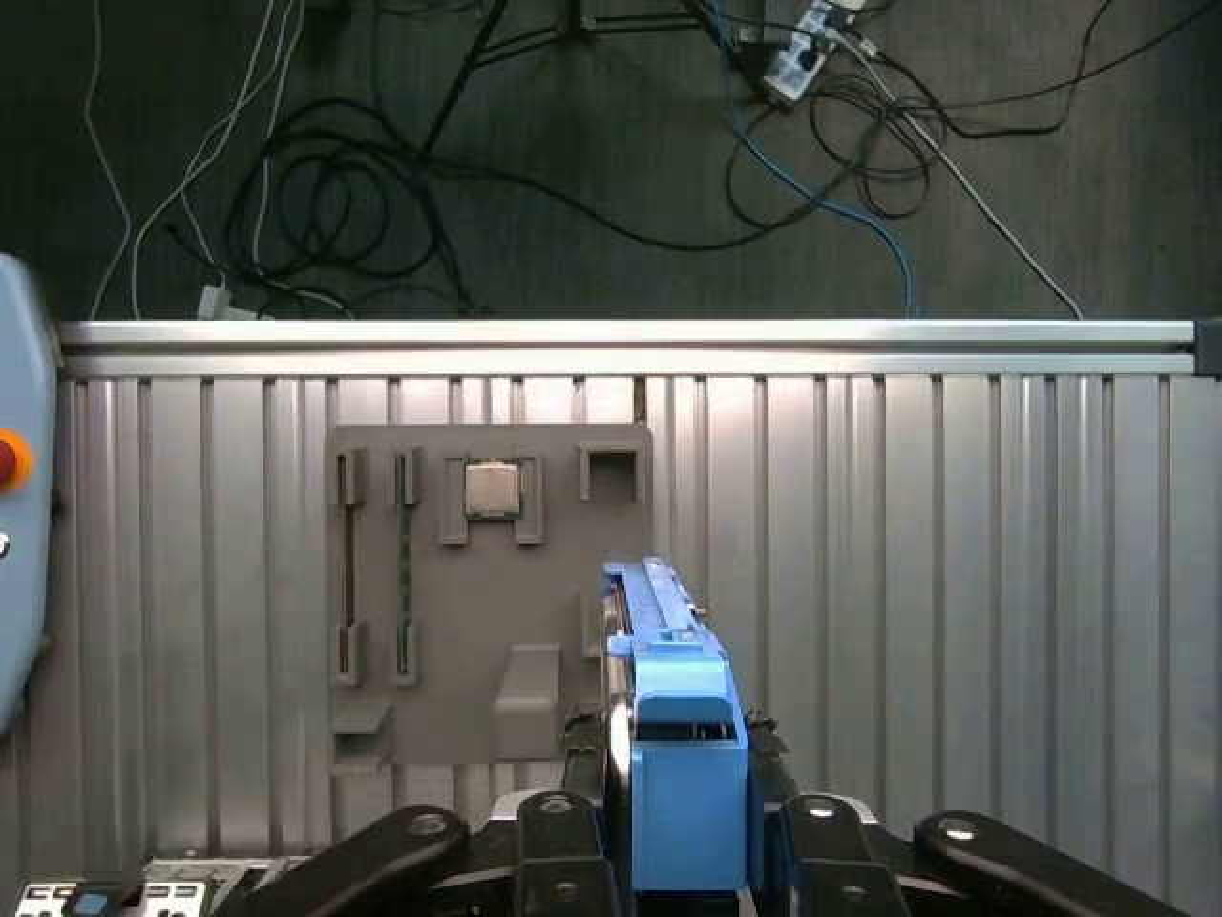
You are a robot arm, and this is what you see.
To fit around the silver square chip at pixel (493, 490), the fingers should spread 33 mm.
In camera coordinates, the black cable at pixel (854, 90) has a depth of 1344 mm.
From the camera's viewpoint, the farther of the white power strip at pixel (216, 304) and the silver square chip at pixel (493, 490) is the white power strip.
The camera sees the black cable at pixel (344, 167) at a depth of 1308 mm.
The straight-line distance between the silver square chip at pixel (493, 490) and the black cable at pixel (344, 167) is 1072 mm.
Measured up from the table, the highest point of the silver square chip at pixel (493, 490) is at 21 mm.
